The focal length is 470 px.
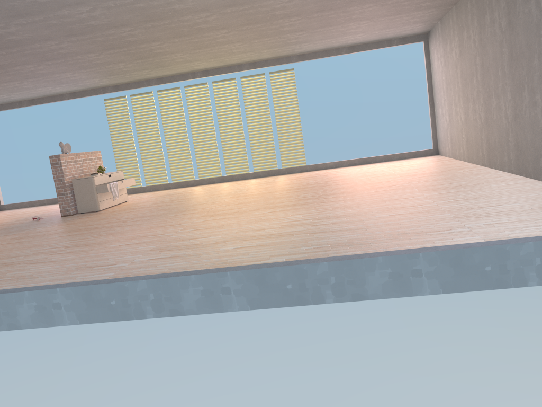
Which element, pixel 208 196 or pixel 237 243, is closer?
pixel 237 243

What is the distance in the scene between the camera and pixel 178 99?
34.3 ft

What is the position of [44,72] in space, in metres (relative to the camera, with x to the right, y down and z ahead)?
(-3.88, -2.24, 8.02)

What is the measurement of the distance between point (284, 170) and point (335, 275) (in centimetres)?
785

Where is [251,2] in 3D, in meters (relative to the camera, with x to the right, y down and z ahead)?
(-0.24, -2.42, 5.67)

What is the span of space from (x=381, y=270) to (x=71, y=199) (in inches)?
271

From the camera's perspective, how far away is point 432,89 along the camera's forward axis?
31.7ft

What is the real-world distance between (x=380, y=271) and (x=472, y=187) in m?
3.11

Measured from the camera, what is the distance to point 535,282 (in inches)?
95.6

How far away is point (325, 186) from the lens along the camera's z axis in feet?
23.3

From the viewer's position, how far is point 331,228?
13.4 feet

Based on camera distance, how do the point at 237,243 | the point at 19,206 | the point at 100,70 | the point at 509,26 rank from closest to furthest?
the point at 237,243 < the point at 509,26 < the point at 100,70 < the point at 19,206

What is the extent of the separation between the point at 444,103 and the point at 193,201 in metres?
4.98

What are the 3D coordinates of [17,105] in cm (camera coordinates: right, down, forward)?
(-590, -227, 1093)

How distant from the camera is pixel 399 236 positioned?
3468mm

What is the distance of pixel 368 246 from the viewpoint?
331 centimetres

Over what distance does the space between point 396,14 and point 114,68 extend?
497cm

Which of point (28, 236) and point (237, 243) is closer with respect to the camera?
point (237, 243)

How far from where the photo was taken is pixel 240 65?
10107mm

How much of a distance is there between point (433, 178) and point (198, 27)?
383 cm

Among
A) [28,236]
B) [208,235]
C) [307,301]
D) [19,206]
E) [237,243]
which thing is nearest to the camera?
[307,301]

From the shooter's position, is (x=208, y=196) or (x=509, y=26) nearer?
(x=509, y=26)

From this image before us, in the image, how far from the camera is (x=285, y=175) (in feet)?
32.9
